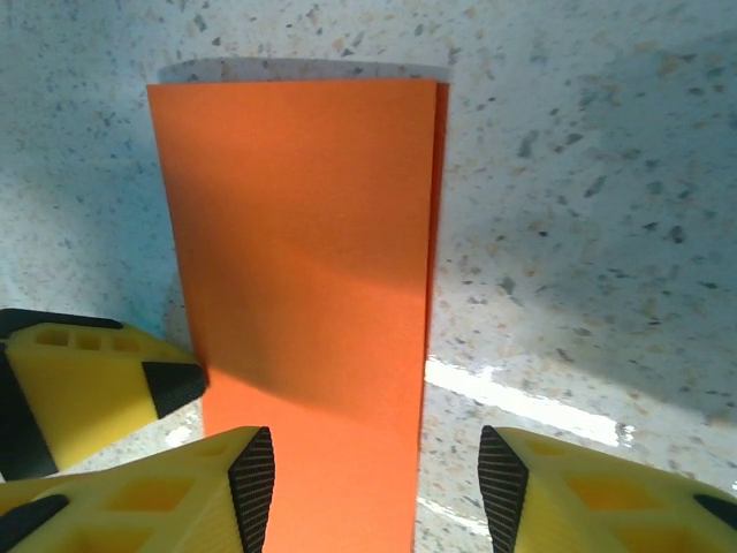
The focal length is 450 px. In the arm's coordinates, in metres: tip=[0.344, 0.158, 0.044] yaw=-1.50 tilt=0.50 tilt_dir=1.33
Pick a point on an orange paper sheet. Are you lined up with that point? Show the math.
Orange paper sheet: at (303, 196)
Going straight down, the gripper lands at: (438, 370)
Gap right in the picture: about -0.041 m
Gap up in the picture: about 0.046 m
Picture right, in the arm's axes = (cos(yaw), sin(yaw)) = (cos(-1.50), sin(-1.50)) = (0.071, -0.997)
Picture up, in the arm's axes = (-sin(yaw), cos(yaw)) = (0.997, 0.071)
Move = gap right * picture right + gap up * picture up = -0.041 * (0.071, -0.997) + 0.046 * (0.997, 0.071) = (0.043, 0.044) m
Target = tip + move = (0.344, 0.158) + (0.043, 0.044) = (0.387, 0.202) m
Distance to move = sqrt(0.043^2 + 0.044^2) = 0.062 m
Lined up (within 0.02 m)? 0.062 >= 0.02, so no
